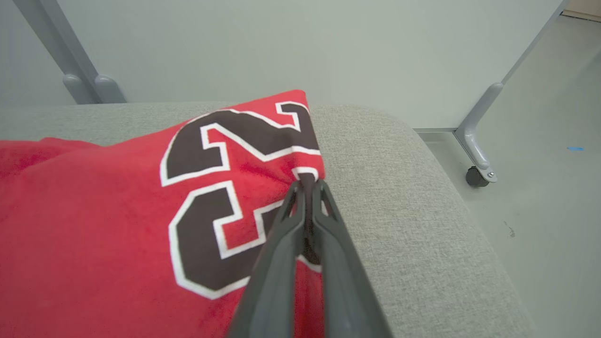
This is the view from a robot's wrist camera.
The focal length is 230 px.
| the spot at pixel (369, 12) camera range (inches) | 17.4 |
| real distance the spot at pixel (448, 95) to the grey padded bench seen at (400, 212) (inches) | 23.4 |
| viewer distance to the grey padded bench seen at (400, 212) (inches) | 7.8 |
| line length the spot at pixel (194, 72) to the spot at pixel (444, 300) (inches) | 21.5 |
